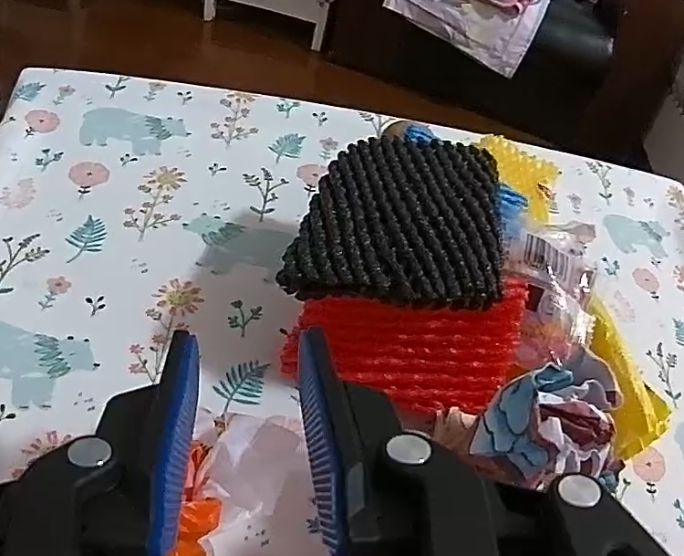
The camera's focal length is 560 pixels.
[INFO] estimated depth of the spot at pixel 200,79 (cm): 133
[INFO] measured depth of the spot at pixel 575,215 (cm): 37
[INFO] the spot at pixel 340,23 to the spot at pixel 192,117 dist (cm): 123
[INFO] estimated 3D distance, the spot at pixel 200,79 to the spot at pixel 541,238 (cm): 128
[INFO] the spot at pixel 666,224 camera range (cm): 39
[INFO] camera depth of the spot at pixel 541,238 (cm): 23
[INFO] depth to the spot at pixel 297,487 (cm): 20
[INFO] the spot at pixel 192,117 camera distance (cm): 33
